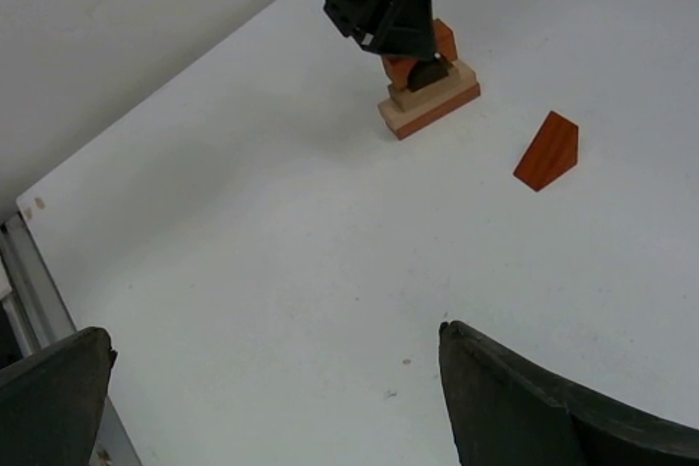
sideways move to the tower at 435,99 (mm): right 137
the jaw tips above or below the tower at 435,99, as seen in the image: below
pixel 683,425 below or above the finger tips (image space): below
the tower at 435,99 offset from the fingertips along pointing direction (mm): 368
